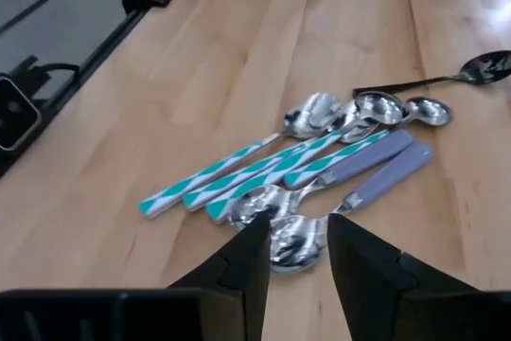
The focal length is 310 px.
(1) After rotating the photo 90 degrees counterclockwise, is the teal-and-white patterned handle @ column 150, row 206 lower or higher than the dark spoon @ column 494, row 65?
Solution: Lower
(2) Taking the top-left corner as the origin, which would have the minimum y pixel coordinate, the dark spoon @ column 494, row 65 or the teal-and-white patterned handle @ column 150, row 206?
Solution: The dark spoon
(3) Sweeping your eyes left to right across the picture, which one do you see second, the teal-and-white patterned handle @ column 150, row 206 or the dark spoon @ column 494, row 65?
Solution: The dark spoon
